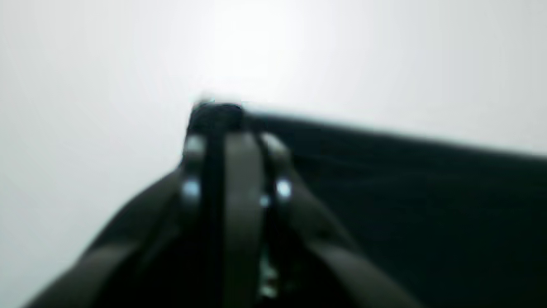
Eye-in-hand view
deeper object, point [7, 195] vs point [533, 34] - Point [533, 34].
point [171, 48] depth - 186 mm.
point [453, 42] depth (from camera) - 199 mm.
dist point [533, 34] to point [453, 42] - 34 mm.
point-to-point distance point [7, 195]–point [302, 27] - 137 mm.
